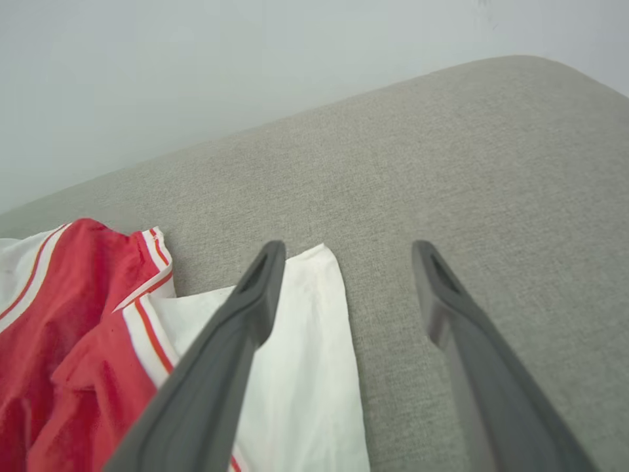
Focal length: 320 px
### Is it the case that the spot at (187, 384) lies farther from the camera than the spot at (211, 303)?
no

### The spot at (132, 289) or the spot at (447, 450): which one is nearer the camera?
the spot at (447, 450)

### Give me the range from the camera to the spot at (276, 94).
roughly 22.8 inches

